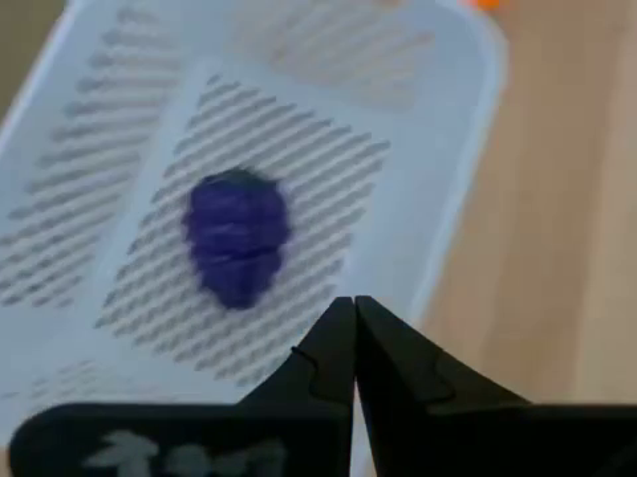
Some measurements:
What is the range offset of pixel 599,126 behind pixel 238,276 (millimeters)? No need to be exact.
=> about 65 millimeters
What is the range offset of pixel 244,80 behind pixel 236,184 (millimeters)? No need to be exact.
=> about 50 millimeters
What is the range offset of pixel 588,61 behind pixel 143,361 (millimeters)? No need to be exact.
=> about 45 millimeters
